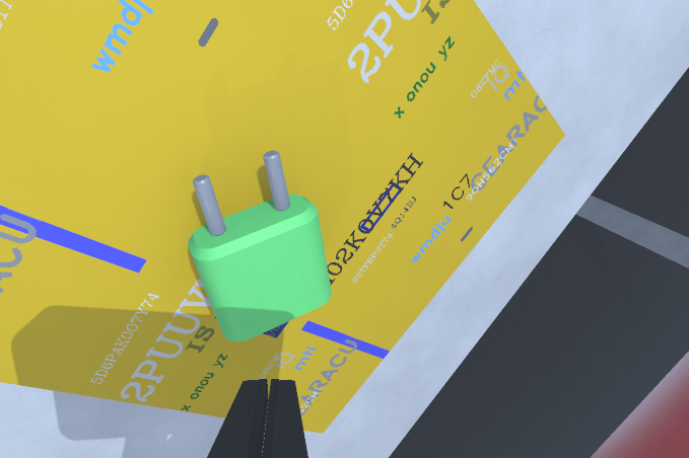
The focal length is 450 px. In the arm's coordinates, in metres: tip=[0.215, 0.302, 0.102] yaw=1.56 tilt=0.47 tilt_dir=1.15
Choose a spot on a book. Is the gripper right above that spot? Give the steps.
Book: at (104, 154)
Spot straight below the gripper: (235, 318)
Offset right in the image: about -0.022 m
Offset up in the image: about 0.047 m
Image right, in the arm's axes = (cos(yaw), sin(yaw)) = (cos(1.56), sin(1.56)) = (0.011, 1.000)
Image up, in the arm's axes = (-sin(yaw), cos(yaw)) = (-1.000, 0.011)
Move = offset right * image right + offset up * image up = -0.022 * (0.011, 1.000) + 0.047 * (-1.000, 0.011) = (-0.047, -0.021) m
Target = tip + move = (0.215, 0.302) + (-0.047, -0.021) = (0.168, 0.281) m
Length of the move = sqrt((-0.047)^2 + (-0.021)^2) = 0.051 m
Lined up (within 0.02 m)? 0.051 >= 0.02, so no
